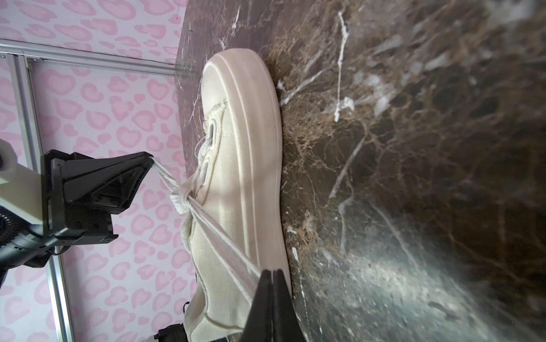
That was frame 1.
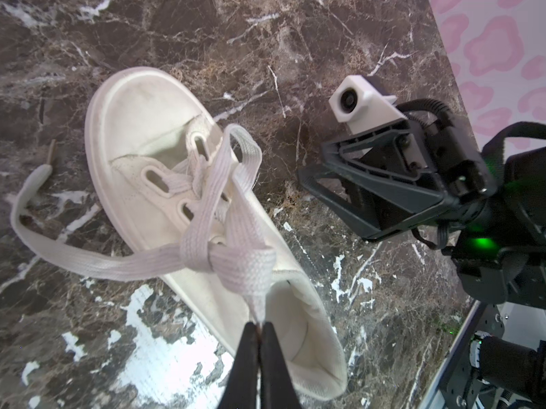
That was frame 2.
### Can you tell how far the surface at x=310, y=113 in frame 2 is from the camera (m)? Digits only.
0.276

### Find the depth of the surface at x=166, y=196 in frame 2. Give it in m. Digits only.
0.142

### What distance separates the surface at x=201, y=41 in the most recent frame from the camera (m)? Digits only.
0.216

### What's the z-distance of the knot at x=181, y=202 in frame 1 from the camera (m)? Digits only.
0.155

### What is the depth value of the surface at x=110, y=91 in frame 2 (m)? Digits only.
0.133

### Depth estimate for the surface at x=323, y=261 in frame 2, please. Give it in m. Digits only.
0.265

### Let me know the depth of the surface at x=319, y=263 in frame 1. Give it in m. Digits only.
0.146

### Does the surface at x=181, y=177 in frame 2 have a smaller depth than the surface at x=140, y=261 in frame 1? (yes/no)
yes

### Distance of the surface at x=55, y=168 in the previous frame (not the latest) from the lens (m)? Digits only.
0.200

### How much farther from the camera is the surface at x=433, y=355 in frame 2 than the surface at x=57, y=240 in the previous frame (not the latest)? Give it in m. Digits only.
0.172

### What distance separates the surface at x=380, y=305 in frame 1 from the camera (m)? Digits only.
0.107

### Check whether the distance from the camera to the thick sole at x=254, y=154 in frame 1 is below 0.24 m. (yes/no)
yes

